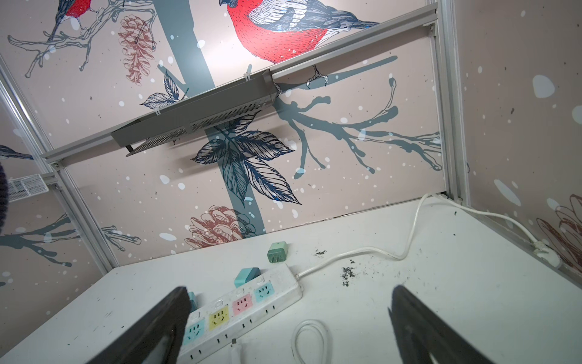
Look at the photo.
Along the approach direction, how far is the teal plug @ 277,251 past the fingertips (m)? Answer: roughly 0.304 meters
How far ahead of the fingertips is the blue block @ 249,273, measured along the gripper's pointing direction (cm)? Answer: roughly 24.6 centimeters
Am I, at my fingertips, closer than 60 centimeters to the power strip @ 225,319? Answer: yep
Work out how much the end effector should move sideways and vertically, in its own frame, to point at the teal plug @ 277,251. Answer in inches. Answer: 1.0 inches left, then 11.0 inches down
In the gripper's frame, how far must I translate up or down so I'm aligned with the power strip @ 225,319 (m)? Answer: 0.264 meters down
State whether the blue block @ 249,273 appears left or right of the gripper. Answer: left
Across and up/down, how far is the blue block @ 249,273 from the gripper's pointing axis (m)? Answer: 0.084 meters left, then 0.281 meters down
